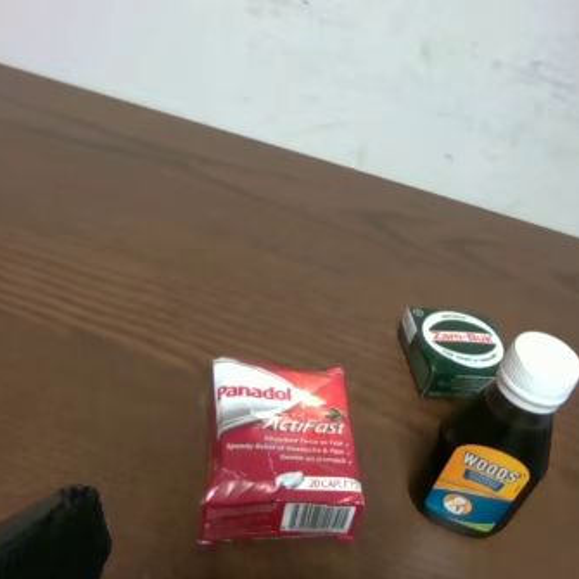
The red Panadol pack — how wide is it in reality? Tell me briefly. The red Panadol pack has a width of 0.065 meters.
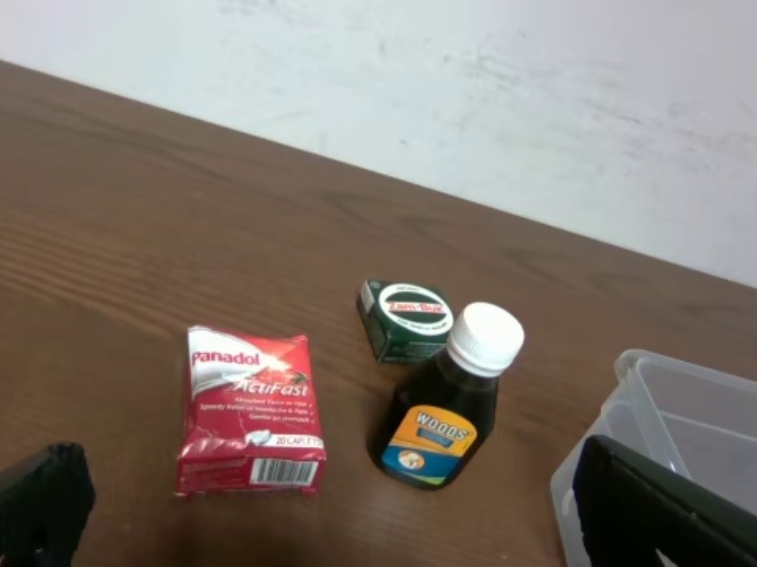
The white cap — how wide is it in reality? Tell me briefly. The white cap has a width of 0.028 meters.
